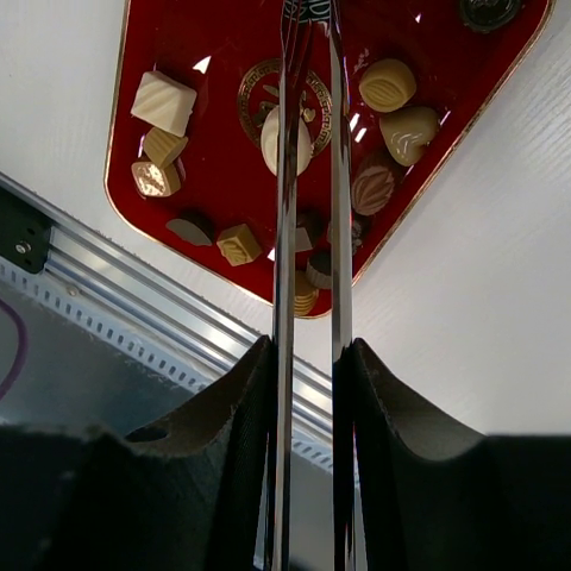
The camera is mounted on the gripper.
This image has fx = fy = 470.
If the camera were rotated 180 degrees about its viewing axis, would the tan cube located at (238,244) appear to the right of the gripper?
yes
With pixel columns counted from the left edge, is the red tray located at (459,66)'s column minus the centre column negative or positive?
positive
